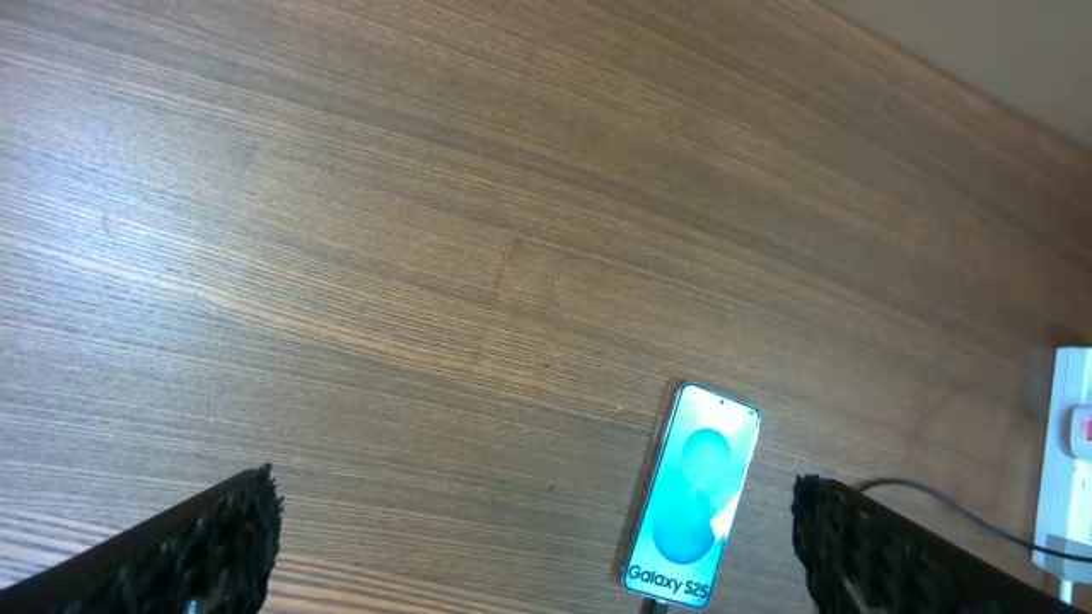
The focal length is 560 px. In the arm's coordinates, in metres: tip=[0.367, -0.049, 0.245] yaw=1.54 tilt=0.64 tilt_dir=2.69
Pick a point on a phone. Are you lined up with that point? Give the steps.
Phone: pixel (710, 434)
Where the gripper would land if lowered straight down: (421, 411)
Error right in the picture ≈ 0.201 m
Error up in the picture ≈ -0.017 m
Picture right, in the arm's axes = (cos(yaw), sin(yaw)) = (cos(1.54), sin(1.54)) = (0.031, 1.000)
Picture up, in the arm's axes = (-sin(yaw), cos(yaw)) = (-1.000, 0.031)
Move = error right × picture right + error up × picture up = 0.201 × (0.031, 1.000) + (-0.017) × (-1.000, 0.031) = (0.023, 0.200) m
Goal = tip + move = (0.367, -0.049) + (0.023, 0.200) = (0.390, 0.151) m
Length of the move = √(0.023² + 0.200²) = 0.201 m
Lined up (within 0.02 m)? 0.201 ≥ 0.02, so no
